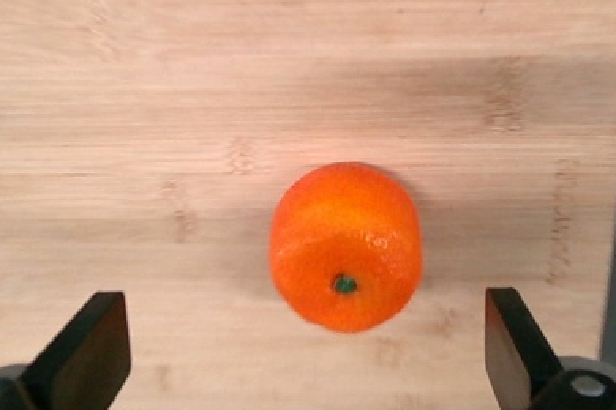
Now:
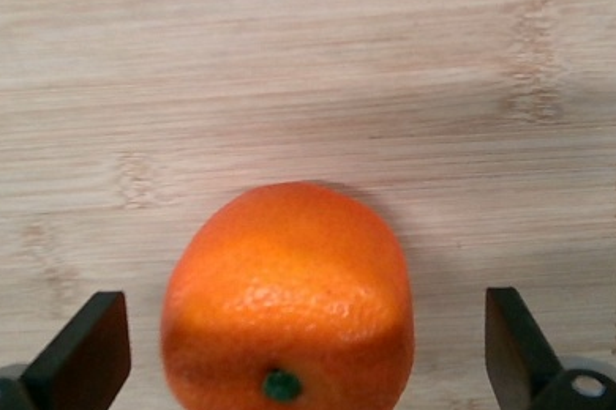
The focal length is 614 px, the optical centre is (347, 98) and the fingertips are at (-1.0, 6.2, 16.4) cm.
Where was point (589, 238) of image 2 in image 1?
[536, 208]
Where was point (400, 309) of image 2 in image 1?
[416, 246]
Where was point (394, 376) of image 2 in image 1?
[410, 282]
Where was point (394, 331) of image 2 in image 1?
[412, 257]
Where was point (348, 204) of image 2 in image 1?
[384, 180]
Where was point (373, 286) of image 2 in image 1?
[402, 231]
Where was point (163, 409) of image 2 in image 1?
[247, 305]
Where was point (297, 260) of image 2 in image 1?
[358, 214]
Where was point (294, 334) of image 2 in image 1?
[355, 255]
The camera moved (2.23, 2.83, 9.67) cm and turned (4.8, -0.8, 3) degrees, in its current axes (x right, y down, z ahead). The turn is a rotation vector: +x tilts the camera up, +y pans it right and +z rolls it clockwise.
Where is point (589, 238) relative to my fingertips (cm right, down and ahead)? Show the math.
Same point in image 1: (536, 208)
Lens distortion: small
With the camera's turn undone = (536, 208) rotated by (-4.8, 0.8, -3) degrees = (556, 252)
Disparity in x = 556 - 589 = -33 px
Pixels from centre = 556 - 347 = 209 px
Depth = (focal length * move right - pixels from centre * move ahead) / disparity = (614 * 2.23 - 209 * 9.67) / (-33) = (1369.22 - 2021.03) / (-33) = -651.81 / (-33) = 19.8 cm
Right of the camera = (x - centre x) * depth / focal length = (589 - 347) * 19.8 / 614 = 7.8 cm
Down from the camera = (y - centre y) * depth / focal length = (238 - 98) * 19.8 / 614 = 4.5 cm
From the fingertips = (right, down, depth) - fingertips = (7.8, 4.5, 19.8) - (-1.0, 6.2, 16.4) = (8.8, -1.7, 3.4) cm
If I closed now, would that point be between the fingertips? no
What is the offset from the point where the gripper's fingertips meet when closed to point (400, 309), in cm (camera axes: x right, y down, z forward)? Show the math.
Same point in image 1: (416, 246)
Lens distortion: small
With the camera's turn undone = (416, 246) rotated by (-4.8, 0.8, -3) degrees = (436, 298)
Disparity in x = 436 - 400 = 36 px
Pixels from centre = 436 - 347 = 89 px
Depth = (focal length * move right - pixels from centre * move ahead) / disparity = (614 * 2.23 - 89 * 9.67) / 36 = (1369.22 - 860.63) / 36 = 508.59 / 36 = 14.1 cm
Right of the camera = (x - centre x) * depth / focal length = (400 - 347) * 14.1 / 614 = 1.2 cm
Down from the camera = (y - centre y) * depth / focal length = (309 - 98) * 14.1 / 614 = 4.8 cm
From the fingertips = (right, down, depth) - fingertips = (1.2, 4.8, 14.1) - (-1.0, 6.2, 16.4) = (2.2, -1.4, -2.3) cm
If I closed now, would that point be between the fingertips? maybe
